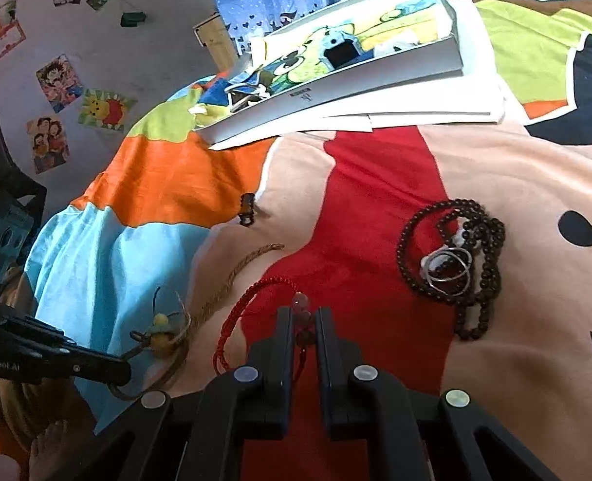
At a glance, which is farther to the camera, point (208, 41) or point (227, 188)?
point (208, 41)

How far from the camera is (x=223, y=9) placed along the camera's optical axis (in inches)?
40.92

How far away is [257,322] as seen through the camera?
165 mm

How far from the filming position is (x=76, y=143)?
1560 mm

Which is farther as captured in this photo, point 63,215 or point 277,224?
point 63,215

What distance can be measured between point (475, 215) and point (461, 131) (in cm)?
9.2

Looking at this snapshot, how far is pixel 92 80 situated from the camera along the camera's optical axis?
1511 mm

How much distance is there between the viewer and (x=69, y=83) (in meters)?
1.382

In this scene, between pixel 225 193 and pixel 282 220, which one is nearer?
pixel 282 220

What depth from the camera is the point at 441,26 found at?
24.8 cm

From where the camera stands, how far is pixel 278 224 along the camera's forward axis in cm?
26.6

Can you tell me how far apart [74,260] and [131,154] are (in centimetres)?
25.8

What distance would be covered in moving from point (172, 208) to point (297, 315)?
0.729 ft

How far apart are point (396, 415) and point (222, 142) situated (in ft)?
1.270

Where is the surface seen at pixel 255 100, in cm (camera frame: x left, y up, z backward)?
(4.8, 16.3, -31.9)

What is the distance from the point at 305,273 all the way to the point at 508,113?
9.13 inches

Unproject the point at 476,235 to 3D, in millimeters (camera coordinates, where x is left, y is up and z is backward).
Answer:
(-113, 3, -163)

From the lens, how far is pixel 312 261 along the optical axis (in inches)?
7.79

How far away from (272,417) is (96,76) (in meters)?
2.351

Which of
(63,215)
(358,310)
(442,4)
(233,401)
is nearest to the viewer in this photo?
(233,401)

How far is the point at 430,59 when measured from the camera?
20.7 cm

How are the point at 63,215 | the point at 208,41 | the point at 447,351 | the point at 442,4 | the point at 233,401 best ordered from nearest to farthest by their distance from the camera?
the point at 233,401, the point at 447,351, the point at 442,4, the point at 63,215, the point at 208,41

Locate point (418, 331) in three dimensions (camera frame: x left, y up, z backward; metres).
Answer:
(-0.061, -0.046, -0.137)
